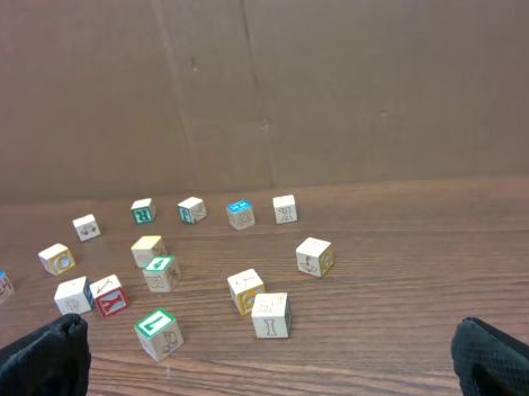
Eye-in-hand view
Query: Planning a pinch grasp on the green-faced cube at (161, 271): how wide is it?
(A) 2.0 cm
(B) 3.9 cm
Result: (B)
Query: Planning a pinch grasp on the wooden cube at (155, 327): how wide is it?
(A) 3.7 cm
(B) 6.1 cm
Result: (A)
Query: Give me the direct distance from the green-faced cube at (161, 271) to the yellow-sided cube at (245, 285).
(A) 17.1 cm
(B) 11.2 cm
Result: (B)
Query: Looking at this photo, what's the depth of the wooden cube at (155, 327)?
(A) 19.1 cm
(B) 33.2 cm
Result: (B)
